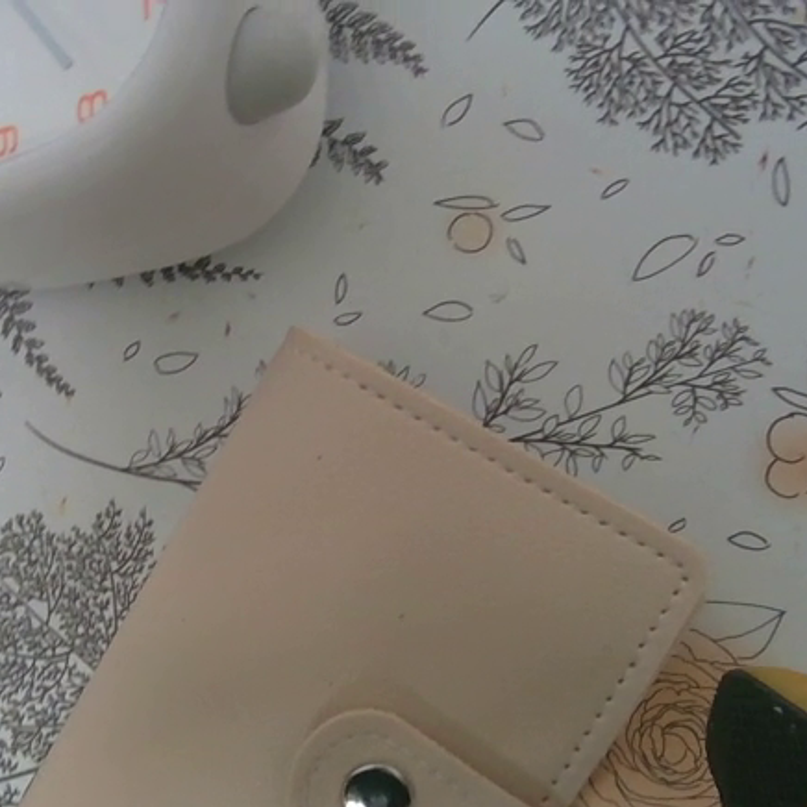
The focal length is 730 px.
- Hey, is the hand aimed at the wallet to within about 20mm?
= yes
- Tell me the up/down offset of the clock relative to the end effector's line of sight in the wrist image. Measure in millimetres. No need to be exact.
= 66 up
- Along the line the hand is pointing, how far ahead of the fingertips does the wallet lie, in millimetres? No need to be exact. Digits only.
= 16
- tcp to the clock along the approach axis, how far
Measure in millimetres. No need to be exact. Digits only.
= 30
